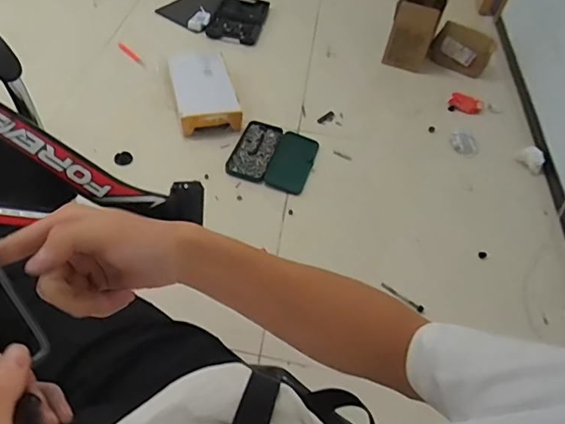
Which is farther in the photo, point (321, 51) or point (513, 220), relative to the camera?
point (321, 51)

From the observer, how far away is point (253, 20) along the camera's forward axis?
6.430ft

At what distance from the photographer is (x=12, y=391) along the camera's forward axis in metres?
0.260

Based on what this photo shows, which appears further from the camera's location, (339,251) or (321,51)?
(321,51)

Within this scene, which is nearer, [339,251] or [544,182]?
[339,251]

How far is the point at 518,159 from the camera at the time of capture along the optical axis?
1652 millimetres

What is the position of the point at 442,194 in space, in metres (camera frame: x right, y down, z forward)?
(0.478, -0.056, 1.523)

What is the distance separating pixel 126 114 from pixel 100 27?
0.570 m

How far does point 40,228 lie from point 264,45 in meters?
1.733

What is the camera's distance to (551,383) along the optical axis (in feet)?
0.983

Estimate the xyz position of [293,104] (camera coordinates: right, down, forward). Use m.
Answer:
(0.038, -0.378, 1.700)

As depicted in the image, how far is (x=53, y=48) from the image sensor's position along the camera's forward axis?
1792 millimetres

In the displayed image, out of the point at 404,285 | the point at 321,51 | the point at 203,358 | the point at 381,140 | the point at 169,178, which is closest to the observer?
the point at 203,358

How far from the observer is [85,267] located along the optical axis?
349 millimetres

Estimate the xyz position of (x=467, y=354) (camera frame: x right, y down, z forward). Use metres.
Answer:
(0.131, 0.102, 0.368)

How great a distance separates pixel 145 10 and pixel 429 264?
1506 mm

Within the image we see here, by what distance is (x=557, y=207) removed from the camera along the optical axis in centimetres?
147.3

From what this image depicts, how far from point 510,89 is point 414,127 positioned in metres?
0.410

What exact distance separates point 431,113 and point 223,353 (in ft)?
4.751

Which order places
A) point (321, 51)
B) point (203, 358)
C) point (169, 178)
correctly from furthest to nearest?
point (321, 51) > point (169, 178) > point (203, 358)

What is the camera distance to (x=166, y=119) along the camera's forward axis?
5.069 feet

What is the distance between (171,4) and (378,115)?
1008mm

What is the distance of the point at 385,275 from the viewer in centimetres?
131.2
